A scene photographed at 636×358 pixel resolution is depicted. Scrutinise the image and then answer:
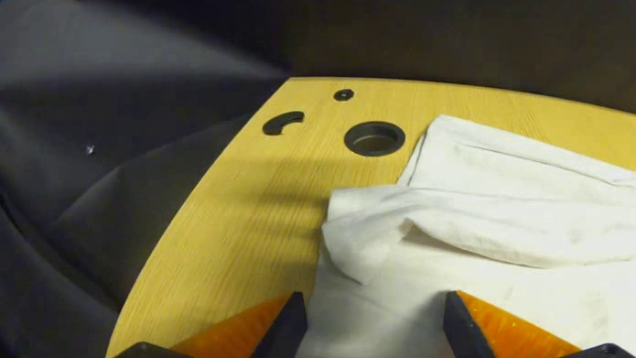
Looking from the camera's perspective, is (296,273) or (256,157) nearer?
(296,273)

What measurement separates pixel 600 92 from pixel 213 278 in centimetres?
44.9

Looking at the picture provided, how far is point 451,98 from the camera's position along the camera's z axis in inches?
11.02

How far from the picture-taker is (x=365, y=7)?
0.780 feet

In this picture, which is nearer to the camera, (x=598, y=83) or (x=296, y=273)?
(x=296, y=273)

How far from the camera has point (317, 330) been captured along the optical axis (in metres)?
0.133

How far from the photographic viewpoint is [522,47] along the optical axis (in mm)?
219

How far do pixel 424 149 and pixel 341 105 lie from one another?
11.8 cm

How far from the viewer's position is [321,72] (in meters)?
0.340

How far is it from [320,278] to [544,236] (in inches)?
5.32

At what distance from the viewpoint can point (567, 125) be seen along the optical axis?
8.64 inches

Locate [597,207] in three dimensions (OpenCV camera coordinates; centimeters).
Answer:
(19.3, 2.4, 13.5)

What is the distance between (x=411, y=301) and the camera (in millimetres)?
135

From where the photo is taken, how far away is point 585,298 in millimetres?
101

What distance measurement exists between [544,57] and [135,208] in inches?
22.97

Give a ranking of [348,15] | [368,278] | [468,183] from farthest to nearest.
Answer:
[348,15], [468,183], [368,278]

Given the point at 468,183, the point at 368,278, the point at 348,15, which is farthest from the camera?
the point at 348,15

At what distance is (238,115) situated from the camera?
0.387 m

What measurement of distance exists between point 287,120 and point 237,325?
225 mm

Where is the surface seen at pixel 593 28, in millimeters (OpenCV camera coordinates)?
(260, -177, 154)

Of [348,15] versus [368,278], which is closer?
[368,278]

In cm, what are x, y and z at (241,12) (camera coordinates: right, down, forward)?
(-9.5, -20.2, 26.6)

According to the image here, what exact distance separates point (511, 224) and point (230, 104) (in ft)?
1.172
